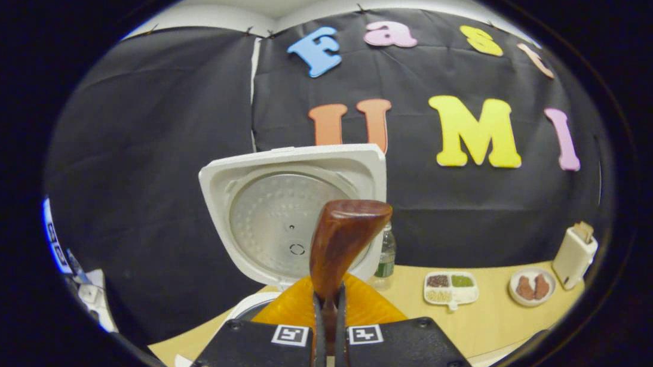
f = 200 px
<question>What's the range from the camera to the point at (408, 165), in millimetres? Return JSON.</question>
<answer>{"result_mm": 632}</answer>
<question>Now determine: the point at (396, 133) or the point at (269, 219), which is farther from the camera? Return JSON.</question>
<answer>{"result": "point at (396, 133)"}</answer>
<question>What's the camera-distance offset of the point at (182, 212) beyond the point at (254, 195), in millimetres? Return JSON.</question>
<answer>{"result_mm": 473}</answer>
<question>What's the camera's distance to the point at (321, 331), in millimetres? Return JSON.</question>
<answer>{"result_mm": 63}</answer>
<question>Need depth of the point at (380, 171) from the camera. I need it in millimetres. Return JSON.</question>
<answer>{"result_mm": 196}</answer>
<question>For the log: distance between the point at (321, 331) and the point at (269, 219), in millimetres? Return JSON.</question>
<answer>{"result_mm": 184}</answer>
